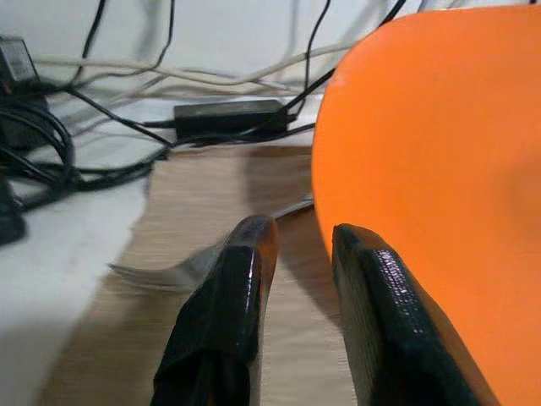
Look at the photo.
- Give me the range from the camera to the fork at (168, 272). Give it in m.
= 0.201
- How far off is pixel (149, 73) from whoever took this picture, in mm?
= 412
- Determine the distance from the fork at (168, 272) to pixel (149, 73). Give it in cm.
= 30.2
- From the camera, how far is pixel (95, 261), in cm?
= 21.9
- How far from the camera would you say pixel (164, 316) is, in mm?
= 175
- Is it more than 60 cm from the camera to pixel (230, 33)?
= no
